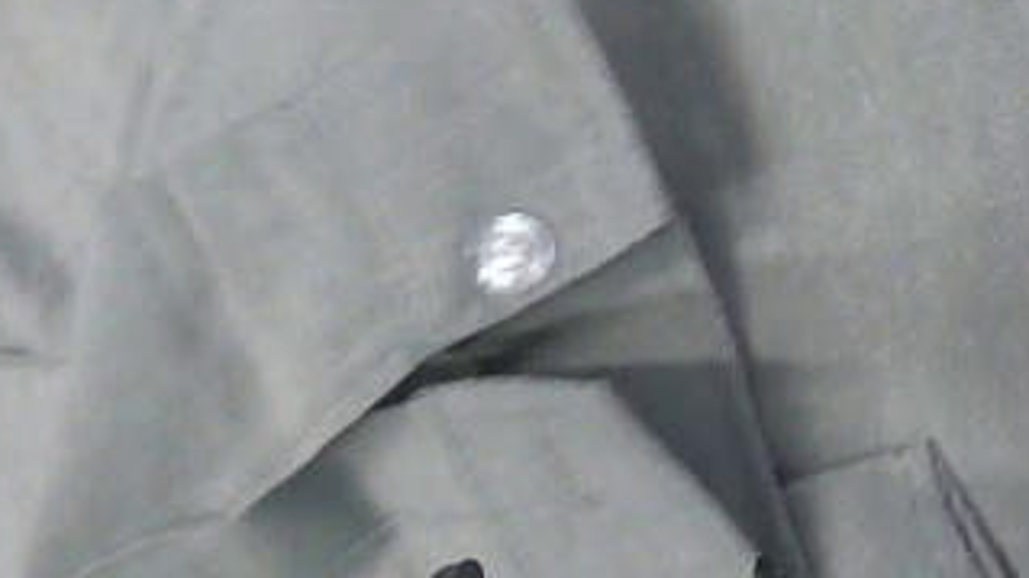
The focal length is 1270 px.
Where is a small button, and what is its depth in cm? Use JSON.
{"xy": [514, 253], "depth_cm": 20.2}
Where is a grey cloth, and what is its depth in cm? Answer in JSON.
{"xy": [98, 43], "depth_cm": 27.0}
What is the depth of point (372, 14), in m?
0.228
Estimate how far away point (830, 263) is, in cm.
19.2
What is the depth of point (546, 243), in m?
0.202
